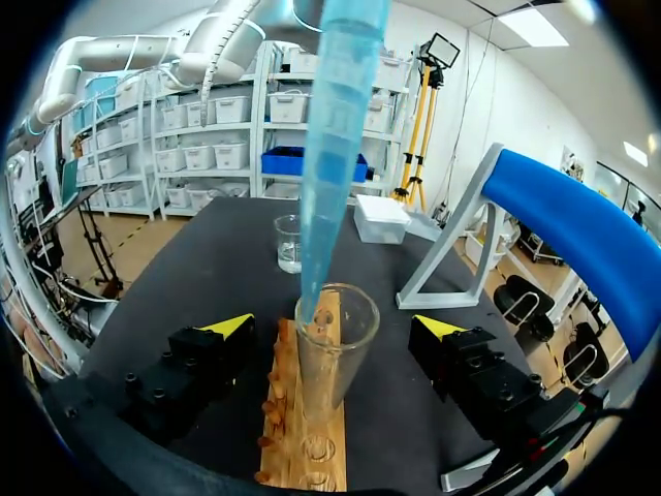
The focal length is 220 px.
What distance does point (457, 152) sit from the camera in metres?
2.087

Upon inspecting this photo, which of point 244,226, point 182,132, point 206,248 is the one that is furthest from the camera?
point 182,132

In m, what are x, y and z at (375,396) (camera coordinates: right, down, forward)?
(0.046, 0.175, 0.199)

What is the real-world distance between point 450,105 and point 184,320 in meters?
2.678

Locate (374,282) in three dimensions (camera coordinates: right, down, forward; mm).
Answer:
(68, 71, 372)

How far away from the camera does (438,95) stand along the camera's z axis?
1.751m

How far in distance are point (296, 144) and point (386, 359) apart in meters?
2.196

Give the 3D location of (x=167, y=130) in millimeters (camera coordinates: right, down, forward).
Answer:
(-1598, -1059, 1419)

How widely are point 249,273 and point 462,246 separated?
2.401m

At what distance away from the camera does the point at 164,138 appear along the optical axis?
1729 millimetres

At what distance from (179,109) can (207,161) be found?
63.6cm

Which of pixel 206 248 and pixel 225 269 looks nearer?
pixel 225 269

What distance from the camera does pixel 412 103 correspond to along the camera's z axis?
1.358m

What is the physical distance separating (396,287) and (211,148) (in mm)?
1955

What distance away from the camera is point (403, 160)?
1625mm

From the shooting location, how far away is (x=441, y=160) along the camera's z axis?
2134 mm

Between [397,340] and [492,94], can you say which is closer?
[397,340]

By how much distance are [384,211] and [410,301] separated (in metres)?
0.232

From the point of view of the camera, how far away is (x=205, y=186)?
189.4 centimetres

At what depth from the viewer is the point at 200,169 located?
165.1 centimetres

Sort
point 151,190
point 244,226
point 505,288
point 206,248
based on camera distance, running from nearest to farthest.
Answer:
point 206,248 < point 244,226 < point 505,288 < point 151,190

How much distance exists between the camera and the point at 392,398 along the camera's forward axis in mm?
196

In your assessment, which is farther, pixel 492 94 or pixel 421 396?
pixel 492 94
